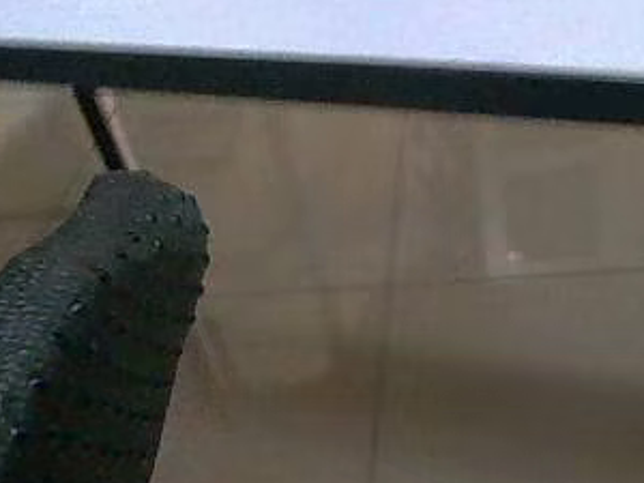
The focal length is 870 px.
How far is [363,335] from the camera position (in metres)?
1.02

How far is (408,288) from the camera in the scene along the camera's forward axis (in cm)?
105.6

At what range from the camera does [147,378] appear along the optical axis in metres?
0.09

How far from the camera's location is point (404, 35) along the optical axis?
0.22m

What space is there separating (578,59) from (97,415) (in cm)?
15.1

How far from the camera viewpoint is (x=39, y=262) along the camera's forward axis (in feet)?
0.26

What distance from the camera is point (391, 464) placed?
898 mm

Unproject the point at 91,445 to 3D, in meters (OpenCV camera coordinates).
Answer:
(-0.018, 0.016, 0.076)

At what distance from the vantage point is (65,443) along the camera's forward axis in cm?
7.2

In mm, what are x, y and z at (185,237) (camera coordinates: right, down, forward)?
(-14, -1, 97)

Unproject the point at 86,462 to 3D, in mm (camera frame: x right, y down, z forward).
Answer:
(-19, 17, 76)

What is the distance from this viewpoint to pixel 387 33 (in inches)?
8.62

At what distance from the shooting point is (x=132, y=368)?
8.4 cm
